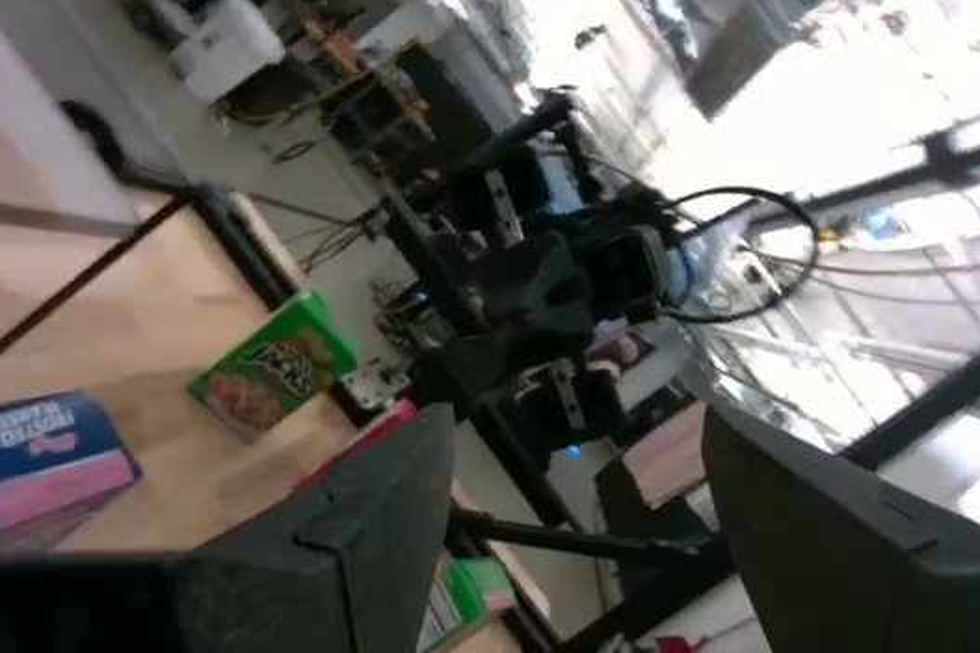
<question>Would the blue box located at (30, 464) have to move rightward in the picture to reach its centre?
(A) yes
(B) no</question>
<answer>A</answer>
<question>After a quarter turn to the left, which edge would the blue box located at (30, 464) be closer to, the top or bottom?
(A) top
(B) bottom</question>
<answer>B</answer>
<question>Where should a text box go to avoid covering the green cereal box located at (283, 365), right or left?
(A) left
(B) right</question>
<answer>B</answer>
